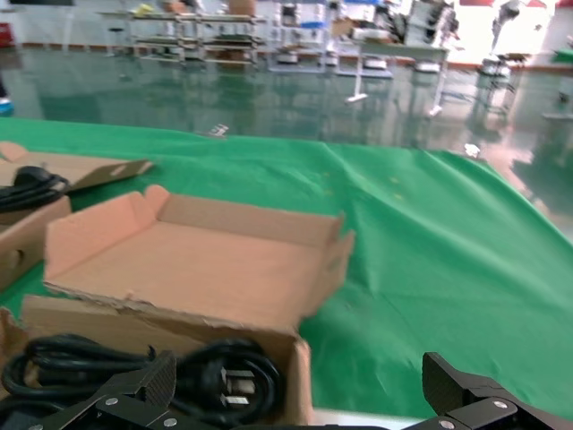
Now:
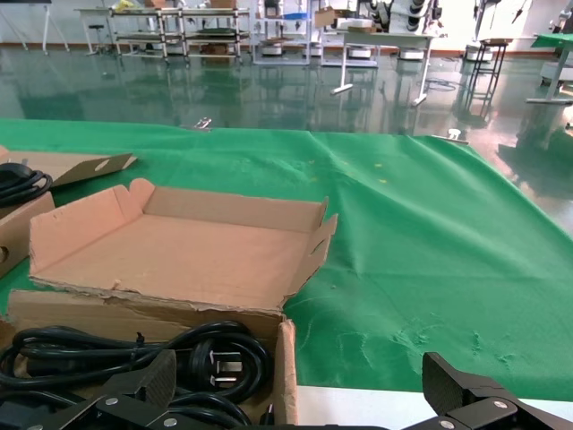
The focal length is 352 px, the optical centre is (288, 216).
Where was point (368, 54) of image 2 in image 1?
[383, 64]
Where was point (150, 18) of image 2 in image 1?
[169, 23]
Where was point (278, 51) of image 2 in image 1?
[294, 59]
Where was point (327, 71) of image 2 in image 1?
[341, 80]
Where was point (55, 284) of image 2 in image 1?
[69, 291]
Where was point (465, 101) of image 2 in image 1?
[480, 115]
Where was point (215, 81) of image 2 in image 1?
[230, 86]
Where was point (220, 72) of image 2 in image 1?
[235, 77]
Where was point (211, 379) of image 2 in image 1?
[222, 398]
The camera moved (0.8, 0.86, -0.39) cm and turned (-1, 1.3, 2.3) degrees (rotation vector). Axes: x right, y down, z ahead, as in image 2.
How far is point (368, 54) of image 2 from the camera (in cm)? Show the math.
Match in image 1: (383, 64)
Lens distortion: small
Without the rotation = (383, 64) rotated by (1, -1.3, -2.3) degrees = (369, 54)
Disparity in x = 369 - 368 = 1 px, too small to triangulate
Depth by eye ≈ 423.2 cm
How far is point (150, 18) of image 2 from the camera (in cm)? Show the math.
Match in image 1: (169, 23)
Lens distortion: small
Without the rotation = (169, 23) rotated by (1, -1.3, -2.3) degrees = (151, 18)
Disparity in x = 151 - 150 = 1 px, too small to triangulate
Depth by eye ≈ 508.5 cm
